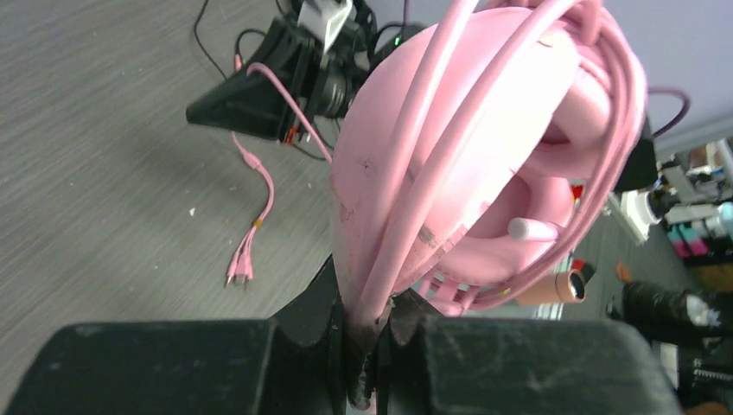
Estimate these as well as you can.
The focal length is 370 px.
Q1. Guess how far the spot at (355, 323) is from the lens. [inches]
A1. 3.7 inches.

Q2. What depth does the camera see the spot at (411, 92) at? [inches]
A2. 3.4 inches.

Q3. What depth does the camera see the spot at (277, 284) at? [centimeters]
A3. 53.9 centimeters.

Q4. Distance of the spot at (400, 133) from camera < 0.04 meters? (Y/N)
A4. N.

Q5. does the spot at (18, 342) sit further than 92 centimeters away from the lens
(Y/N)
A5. N.

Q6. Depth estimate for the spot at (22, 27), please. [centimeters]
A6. 43.6 centimeters.

